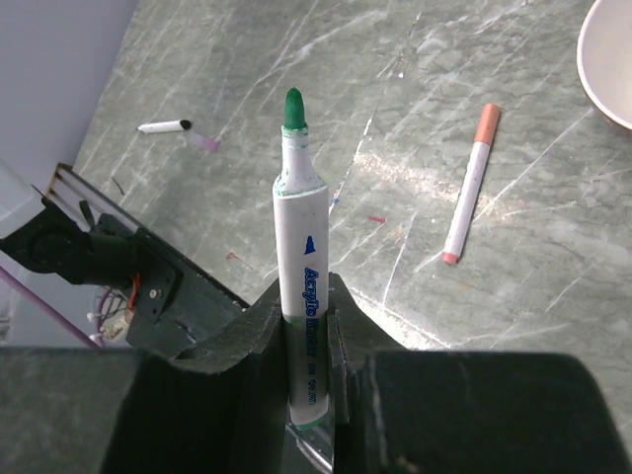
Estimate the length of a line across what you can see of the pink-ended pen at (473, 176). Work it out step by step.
Actual size ≈ 12.2 cm
Endpoints: (449, 263), (493, 105)
Apparent size = √((493 - 449)² + (263 - 105)²) = 164 px
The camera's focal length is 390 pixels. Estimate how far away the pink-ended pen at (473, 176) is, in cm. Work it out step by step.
Depth = focal length · actual size / apparent size = 390 · 12.2 / 164 = 29.0 cm
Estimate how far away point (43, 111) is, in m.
0.604
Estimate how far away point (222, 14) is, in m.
0.493
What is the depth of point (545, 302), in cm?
25.6
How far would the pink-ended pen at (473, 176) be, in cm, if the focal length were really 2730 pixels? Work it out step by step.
Depth = focal length · actual size / apparent size = 2730 · 12.2 / 164 = 203.1 cm
